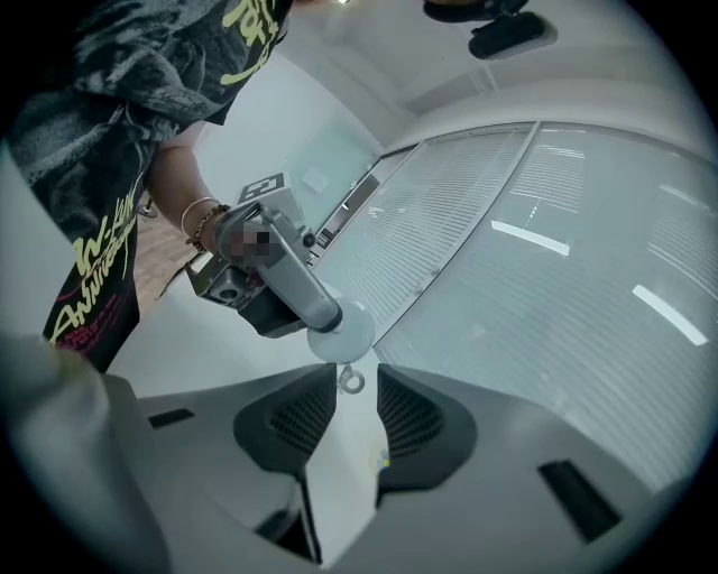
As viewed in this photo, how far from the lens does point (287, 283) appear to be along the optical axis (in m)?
0.124

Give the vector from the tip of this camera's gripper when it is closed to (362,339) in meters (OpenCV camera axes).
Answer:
(0.011, -0.014, 0.008)

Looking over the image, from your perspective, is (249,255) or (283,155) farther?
(283,155)

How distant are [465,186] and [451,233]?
13.09 inches

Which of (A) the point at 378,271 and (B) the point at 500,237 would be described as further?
(A) the point at 378,271

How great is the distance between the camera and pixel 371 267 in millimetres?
895

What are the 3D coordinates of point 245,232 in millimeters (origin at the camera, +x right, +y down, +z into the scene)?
(-99, -45, 128)

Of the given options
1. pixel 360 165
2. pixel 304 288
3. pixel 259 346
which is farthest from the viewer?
pixel 360 165

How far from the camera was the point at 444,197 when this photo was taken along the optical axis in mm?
761

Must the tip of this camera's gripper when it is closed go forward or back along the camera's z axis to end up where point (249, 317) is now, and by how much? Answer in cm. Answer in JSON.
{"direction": "forward", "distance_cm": 5.6}

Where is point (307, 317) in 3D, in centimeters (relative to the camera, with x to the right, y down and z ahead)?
(-3.7, 2.5, 12.0)

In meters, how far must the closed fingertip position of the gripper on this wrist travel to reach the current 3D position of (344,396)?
0.257

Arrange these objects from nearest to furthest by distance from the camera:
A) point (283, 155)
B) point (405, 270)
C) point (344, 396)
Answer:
1. point (344, 396)
2. point (405, 270)
3. point (283, 155)

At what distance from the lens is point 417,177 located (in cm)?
106.8

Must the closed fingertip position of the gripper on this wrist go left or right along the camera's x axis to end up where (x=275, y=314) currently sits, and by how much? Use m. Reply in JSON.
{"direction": "left", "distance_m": 0.079}

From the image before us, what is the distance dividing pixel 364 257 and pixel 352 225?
530mm

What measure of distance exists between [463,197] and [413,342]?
691 millimetres

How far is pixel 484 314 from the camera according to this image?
1.349ft

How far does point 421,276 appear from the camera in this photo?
2.057ft

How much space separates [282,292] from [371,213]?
1.283 metres

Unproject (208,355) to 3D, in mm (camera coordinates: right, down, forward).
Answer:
(-208, 100, 177)

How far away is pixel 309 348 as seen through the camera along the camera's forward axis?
355 mm

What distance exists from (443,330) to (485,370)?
167mm

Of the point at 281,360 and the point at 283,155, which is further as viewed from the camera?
the point at 283,155

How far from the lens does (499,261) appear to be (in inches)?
17.18

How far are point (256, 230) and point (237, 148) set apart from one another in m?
2.565

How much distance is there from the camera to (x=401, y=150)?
5.729 feet
